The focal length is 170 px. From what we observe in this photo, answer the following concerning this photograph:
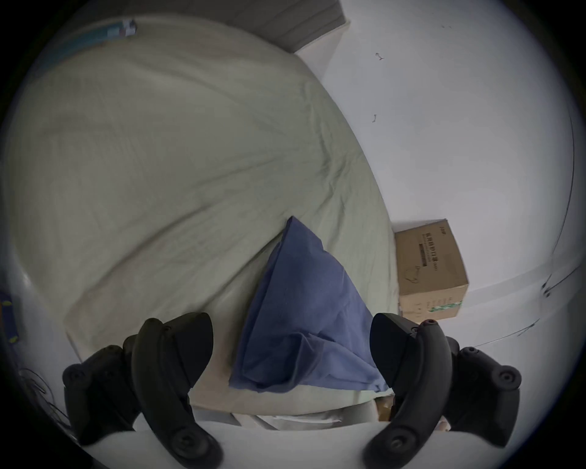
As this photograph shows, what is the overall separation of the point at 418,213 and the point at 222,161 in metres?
1.434

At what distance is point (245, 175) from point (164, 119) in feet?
0.300

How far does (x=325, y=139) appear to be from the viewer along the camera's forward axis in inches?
14.89

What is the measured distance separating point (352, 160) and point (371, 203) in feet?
0.645

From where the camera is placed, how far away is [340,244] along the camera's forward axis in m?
0.291

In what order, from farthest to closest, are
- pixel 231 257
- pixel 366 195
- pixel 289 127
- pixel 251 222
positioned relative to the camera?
pixel 366 195 → pixel 289 127 → pixel 251 222 → pixel 231 257

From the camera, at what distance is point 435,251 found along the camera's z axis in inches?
37.84

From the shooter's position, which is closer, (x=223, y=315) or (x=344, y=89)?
(x=223, y=315)

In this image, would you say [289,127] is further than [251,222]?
Yes

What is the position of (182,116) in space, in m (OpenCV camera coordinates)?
(-0.095, -0.102, 0.105)

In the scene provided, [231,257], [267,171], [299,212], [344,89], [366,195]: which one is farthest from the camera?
[344,89]

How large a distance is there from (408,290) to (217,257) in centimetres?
117.3

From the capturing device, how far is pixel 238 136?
155 millimetres

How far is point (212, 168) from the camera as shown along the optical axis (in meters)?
0.124

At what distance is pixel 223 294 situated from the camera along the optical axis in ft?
0.363

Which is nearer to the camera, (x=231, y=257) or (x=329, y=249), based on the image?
(x=231, y=257)

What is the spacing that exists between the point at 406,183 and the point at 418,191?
0.112 meters

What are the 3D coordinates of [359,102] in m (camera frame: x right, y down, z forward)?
(0.377, -0.763, 0.759)

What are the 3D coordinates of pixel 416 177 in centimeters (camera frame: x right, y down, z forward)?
(83.7, -39.2, 95.1)

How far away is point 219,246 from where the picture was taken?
0.116 m

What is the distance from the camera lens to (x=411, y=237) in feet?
3.867

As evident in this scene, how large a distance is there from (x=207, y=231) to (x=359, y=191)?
508mm

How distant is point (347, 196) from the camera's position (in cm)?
38.8
